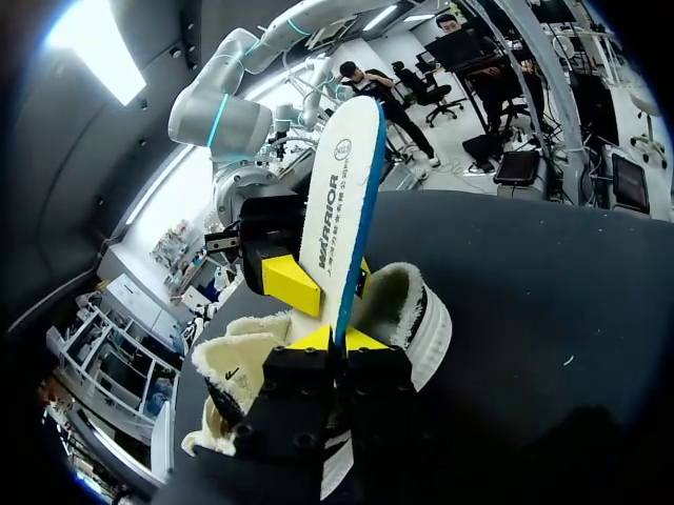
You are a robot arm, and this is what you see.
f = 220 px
the surface at (206, 96) camera distance	9.3 inches
the surface at (197, 195) vs the surface at (281, 239) depth delta	134.6 inches
camera-nearest of the surface at (237, 290) and the surface at (405, 388)	The surface at (405, 388)
the surface at (405, 388)–the surface at (206, 96) distance	15.7 inches
camera-to-surface at (431, 197) distance	10.4 inches
distance from camera to the surface at (501, 218)	6.5 inches
